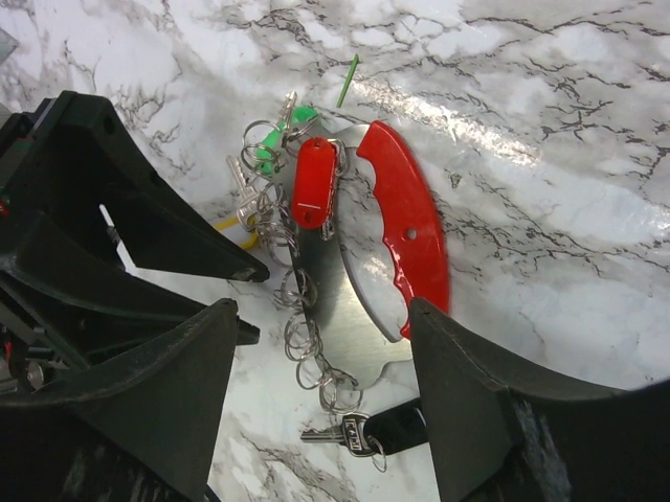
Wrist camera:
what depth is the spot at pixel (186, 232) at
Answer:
About 20.2cm.
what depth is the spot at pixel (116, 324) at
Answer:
About 18.6cm.
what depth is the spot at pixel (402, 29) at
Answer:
About 20.1cm.
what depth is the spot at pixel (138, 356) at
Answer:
About 9.2cm.
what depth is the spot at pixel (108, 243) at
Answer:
About 20.5cm.
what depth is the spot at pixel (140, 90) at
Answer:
About 30.7cm.
